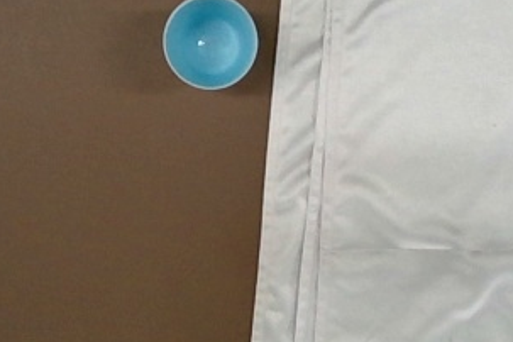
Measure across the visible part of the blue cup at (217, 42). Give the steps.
True size: about 8.3 cm
Edges: (163, 42), (258, 42)
Apparent size = 258 - 163 = 95 px
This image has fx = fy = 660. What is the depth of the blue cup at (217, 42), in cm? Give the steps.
Depth = focal length * true size / apparent size = 660 * 8.3 / 95 = 57.7 cm
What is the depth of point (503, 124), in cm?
62.3
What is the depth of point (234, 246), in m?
0.630
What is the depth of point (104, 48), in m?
0.612
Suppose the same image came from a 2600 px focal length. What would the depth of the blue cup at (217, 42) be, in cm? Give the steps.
Depth = focal length * true size / apparent size = 2600 * 8.3 / 95 = 227.2 cm
